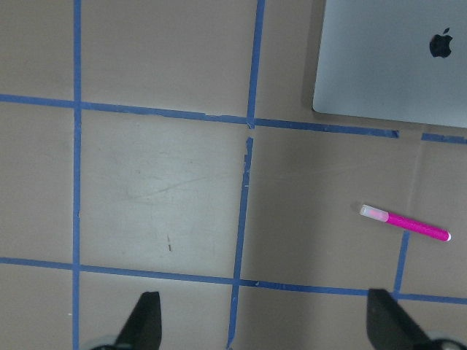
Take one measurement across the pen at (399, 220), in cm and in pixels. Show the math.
Real span ~ 14.0 cm
Edge pixels: (361, 208), (451, 237)
Span in the image = sqrt((451 - 361)**2 + (237 - 208)**2) = 95 px
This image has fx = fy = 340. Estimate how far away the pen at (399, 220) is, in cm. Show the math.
Distance from the camera = focal length * real span / span in the image = 340 * 14.0 / 95 = 50.1 cm
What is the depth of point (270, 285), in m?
0.518
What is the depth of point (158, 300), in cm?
13.5
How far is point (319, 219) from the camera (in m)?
0.495
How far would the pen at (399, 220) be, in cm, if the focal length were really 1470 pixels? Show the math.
Distance from the camera = focal length * real span / span in the image = 1470 * 14.0 / 95 = 216.6 cm
